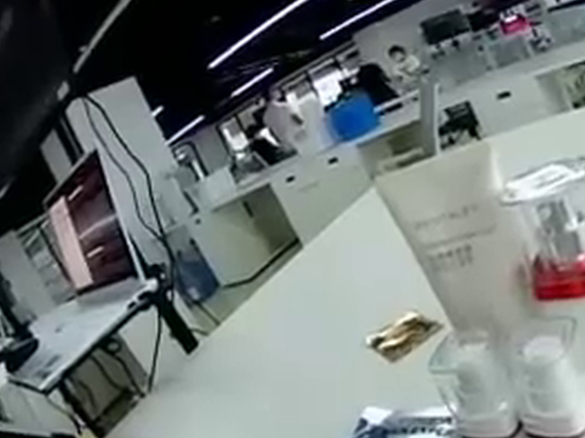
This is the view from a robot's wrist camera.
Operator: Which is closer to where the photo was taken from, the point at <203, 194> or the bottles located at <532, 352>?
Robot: the bottles located at <532, 352>
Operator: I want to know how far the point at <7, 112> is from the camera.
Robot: 65.7 centimeters
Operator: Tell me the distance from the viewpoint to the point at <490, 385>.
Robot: 16.0 centimeters
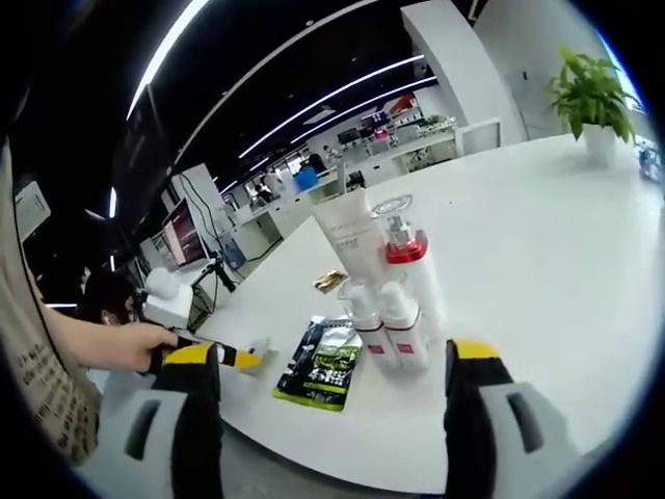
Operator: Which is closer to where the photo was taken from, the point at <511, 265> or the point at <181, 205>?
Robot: the point at <511, 265>
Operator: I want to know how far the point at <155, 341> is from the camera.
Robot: 18.3 centimeters
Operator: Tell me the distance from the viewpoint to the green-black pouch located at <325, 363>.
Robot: 26.4 centimeters
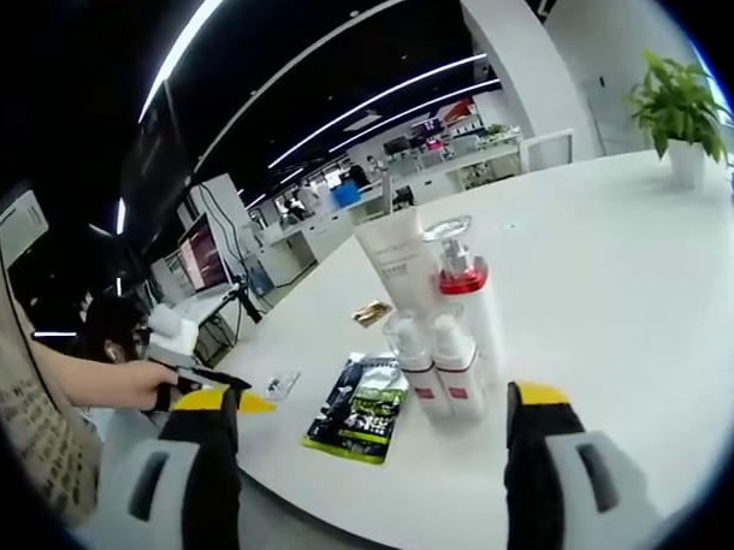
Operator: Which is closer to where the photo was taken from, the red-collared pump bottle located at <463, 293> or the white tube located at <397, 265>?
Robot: the red-collared pump bottle
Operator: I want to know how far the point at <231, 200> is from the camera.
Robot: 410.3 centimeters
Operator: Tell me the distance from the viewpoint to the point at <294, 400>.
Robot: 33.3 centimeters
